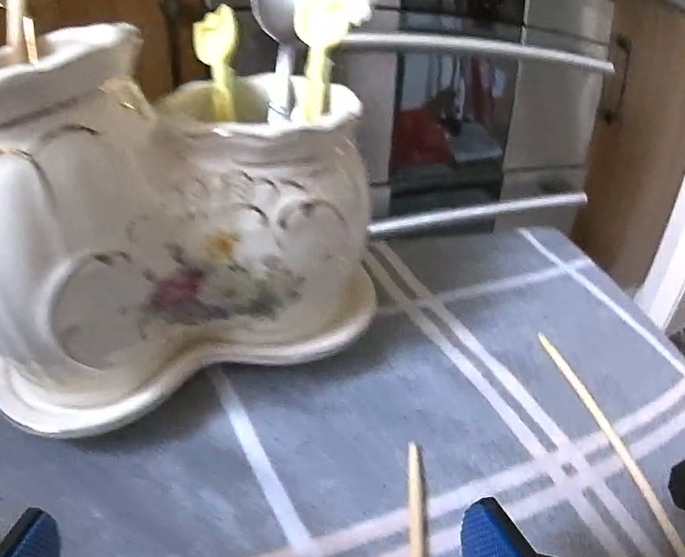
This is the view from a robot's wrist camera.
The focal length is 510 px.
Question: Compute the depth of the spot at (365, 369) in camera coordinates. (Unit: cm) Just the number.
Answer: 24.0

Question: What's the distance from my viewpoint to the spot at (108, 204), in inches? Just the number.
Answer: 5.5

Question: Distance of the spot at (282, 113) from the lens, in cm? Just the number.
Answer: 21.6

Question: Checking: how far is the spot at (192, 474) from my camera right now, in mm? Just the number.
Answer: 182

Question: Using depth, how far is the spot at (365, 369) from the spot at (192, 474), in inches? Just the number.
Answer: 3.8

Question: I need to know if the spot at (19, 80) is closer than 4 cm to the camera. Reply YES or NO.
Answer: NO.

